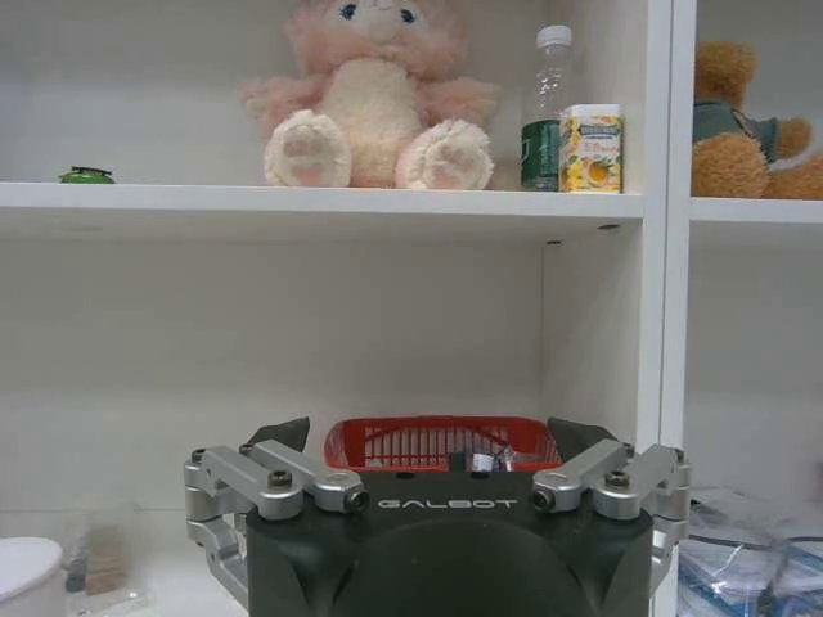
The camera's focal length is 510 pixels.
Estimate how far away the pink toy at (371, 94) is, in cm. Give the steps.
Physical size ≈ 24.1 cm
Opposite edges: (244, 94), (497, 94)
Size in the image = 497 - 244 = 253 px
Distance = focal length · physical size / size in the image = 510 · 24.1 / 253 = 48.6 cm
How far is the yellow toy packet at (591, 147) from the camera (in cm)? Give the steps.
Physical size ≈ 4.8 cm
Opposite edges: (561, 147), (622, 149)
Size in the image = √((622 - 561)² + (149 - 147)²) = 61 px
Distance = focal length · physical size / size in the image = 510 · 4.8 / 61 = 40.1 cm
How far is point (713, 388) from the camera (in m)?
0.645
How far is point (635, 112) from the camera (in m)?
0.398
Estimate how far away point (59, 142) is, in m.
0.587
